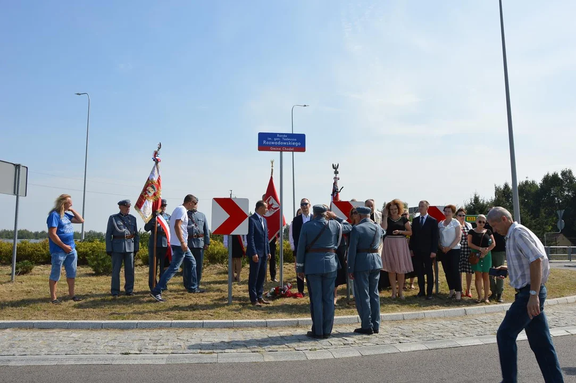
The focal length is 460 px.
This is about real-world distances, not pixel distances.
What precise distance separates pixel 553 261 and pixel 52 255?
97.5 feet

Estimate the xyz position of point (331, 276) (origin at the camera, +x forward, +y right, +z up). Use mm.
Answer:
(6711, 629, -1246)

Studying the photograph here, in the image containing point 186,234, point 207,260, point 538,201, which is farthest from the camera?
point 538,201

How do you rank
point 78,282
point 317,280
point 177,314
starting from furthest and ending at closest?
point 78,282 > point 177,314 > point 317,280

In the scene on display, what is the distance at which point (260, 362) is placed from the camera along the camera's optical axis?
551cm

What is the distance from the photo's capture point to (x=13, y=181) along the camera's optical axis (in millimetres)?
12211

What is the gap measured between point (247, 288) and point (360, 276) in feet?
14.2

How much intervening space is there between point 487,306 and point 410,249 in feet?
6.28

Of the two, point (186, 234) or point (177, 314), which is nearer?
point (177, 314)

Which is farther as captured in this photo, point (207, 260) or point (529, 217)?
point (529, 217)

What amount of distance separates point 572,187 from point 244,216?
68.5m

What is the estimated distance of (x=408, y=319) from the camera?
815 cm

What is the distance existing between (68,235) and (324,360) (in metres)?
5.87

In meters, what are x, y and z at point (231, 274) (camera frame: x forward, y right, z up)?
(8.47, -1.04, -1.52)

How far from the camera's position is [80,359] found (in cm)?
553

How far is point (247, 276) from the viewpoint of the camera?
41.7 ft

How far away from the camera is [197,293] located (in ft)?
32.7

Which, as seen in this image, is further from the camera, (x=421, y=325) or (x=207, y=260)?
(x=207, y=260)

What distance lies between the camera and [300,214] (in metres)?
10.4

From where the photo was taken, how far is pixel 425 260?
9.83 meters

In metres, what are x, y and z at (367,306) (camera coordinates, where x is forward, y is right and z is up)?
(6.83, 1.18, -1.71)

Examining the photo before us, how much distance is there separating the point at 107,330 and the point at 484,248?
7.38m

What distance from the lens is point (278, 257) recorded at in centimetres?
1527
